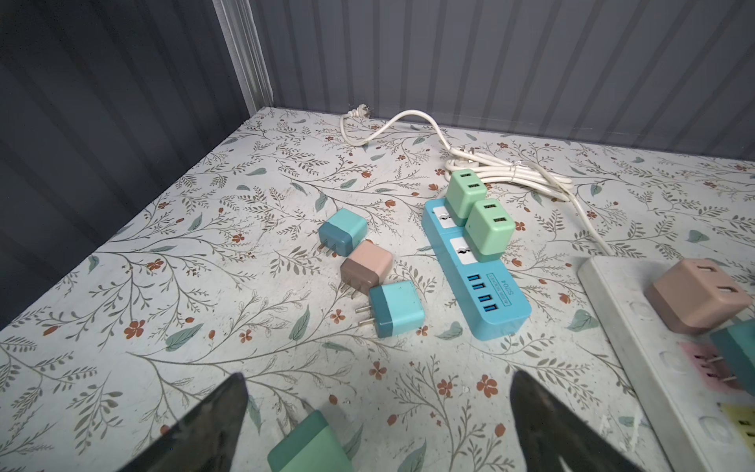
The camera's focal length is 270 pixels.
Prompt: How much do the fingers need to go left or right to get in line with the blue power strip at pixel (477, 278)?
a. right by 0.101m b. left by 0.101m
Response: a.

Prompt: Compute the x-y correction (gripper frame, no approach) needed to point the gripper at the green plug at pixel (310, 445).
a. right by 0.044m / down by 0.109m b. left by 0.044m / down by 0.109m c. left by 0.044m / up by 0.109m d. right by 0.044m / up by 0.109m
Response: b.

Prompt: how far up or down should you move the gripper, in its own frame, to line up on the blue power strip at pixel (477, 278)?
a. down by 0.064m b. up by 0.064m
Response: a.

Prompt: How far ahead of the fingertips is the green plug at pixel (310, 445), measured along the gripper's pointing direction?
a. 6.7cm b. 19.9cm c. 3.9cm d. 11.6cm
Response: c.

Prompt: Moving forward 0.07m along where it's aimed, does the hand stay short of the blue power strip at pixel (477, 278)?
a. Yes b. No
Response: a.

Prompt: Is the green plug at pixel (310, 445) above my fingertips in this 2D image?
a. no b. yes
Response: a.

